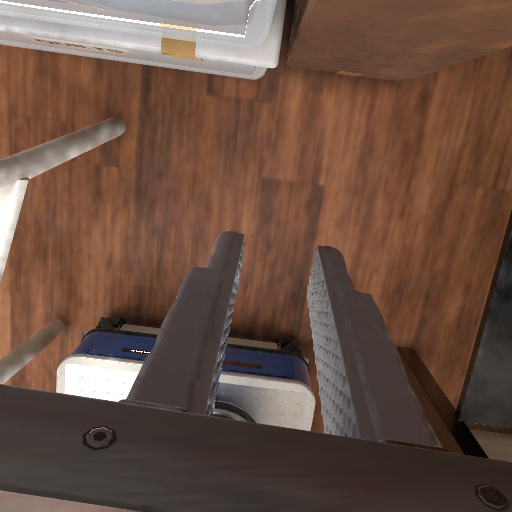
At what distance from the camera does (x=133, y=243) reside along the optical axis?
3.829ft

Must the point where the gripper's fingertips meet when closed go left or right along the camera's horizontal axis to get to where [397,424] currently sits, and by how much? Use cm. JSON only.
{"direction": "right", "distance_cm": 2.0}

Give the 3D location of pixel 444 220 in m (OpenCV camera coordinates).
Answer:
(0.457, -0.086, 1.142)

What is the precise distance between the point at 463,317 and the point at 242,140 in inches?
28.17

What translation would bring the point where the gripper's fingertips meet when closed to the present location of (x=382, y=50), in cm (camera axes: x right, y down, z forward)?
(18.8, -32.3, 52.4)

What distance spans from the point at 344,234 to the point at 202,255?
35.5cm

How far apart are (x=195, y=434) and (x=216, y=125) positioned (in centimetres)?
107.3

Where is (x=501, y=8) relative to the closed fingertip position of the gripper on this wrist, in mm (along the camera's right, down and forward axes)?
(227, -242, 245)

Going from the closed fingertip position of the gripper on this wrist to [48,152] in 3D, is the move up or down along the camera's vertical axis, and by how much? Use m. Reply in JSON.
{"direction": "up", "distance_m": 0.173}

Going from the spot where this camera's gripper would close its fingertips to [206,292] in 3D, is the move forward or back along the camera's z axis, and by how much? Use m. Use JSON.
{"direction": "back", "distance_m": 0.066}

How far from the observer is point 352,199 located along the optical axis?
1.131 meters

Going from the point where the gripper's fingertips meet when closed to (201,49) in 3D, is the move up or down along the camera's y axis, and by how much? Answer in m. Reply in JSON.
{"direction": "up", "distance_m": 0.293}

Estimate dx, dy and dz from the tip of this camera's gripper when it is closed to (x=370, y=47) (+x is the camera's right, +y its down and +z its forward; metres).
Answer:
(0.167, -0.323, 0.514)

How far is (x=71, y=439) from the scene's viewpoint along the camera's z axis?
6.8 centimetres

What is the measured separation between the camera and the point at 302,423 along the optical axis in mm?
986

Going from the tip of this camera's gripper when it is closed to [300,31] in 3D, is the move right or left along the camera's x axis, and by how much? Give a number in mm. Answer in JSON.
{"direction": "right", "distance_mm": 56}

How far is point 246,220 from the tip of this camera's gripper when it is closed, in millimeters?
945

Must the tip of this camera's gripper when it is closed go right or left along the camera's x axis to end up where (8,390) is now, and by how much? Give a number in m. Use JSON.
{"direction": "left", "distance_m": 0.049}

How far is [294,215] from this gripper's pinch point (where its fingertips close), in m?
0.945

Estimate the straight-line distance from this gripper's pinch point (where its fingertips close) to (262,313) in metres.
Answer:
1.013
